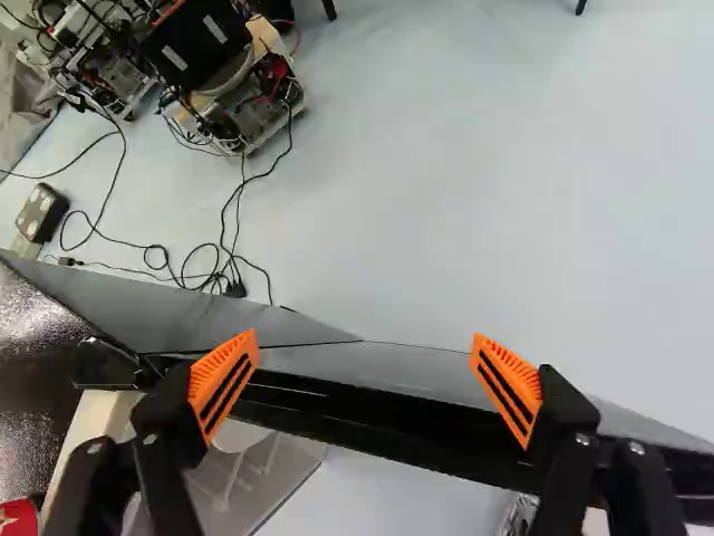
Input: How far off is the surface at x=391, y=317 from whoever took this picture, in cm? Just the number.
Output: 99.5
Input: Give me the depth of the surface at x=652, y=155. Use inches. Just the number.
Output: 34.1
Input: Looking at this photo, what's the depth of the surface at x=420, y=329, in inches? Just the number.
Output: 37.7
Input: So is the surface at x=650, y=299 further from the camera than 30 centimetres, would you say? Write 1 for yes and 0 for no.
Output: 1
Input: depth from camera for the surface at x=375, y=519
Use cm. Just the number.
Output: 86.5
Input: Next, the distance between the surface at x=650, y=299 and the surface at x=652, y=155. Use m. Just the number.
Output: 0.492
